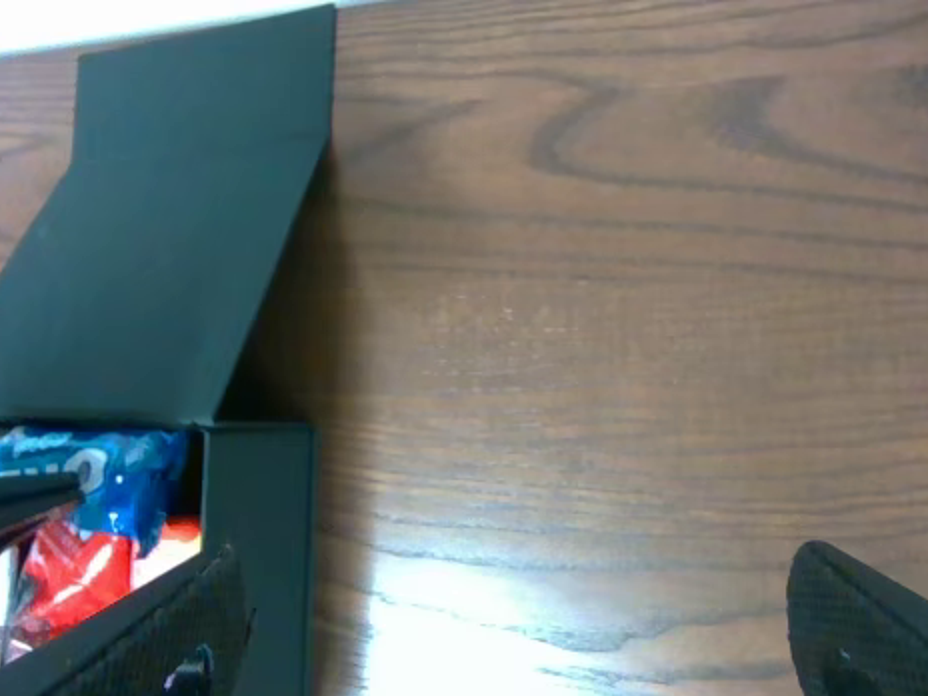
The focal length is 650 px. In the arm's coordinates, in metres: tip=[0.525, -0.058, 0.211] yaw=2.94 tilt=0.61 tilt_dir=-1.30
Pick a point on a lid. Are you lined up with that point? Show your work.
Lid: at (103, 337)
Where the gripper would land if it went straight down: (650, 479)
Error right in the picture ≈ -0.268 m
Error up in the picture ≈ 0.067 m
Picture right, in the arm's axes = (cos(yaw), sin(yaw)) = (cos(2.94), sin(2.94)) = (-0.980, 0.200)
Picture up, in the arm's axes = (-sin(yaw), cos(yaw)) = (-0.200, -0.980)
Move = error right * picture right + error up * picture up = -0.268 * (-0.980, 0.200) + 0.067 * (-0.200, -0.980) = (0.249, -0.119) m
New position = tip + move = (0.525, -0.058) + (0.249, -0.119) = (0.774, -0.177) m
Length of the move = sqrt(0.249^2 + (-0.119)^2) = 0.276 m
Lined up (within 0.02 m)? 0.276 >= 0.02, so no
